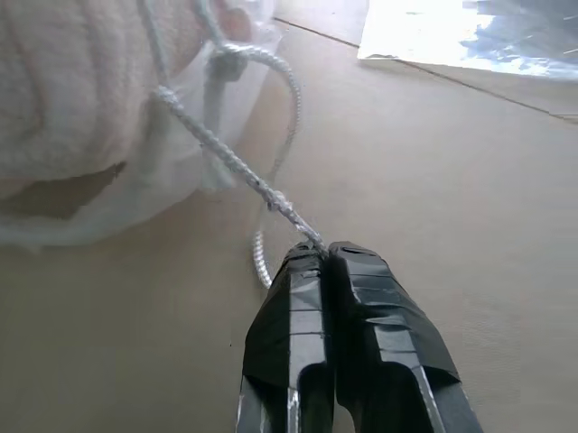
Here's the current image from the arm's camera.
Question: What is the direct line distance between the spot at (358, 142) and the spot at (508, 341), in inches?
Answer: Approximately 3.9 inches.

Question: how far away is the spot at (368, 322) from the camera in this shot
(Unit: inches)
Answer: 2.4 inches.

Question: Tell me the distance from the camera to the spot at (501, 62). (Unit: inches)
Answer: 7.8 inches, roughly.

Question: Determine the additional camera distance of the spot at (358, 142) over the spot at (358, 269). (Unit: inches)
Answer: Estimated 3.6 inches.

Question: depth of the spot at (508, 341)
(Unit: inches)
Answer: Somewhere near 4.2 inches.

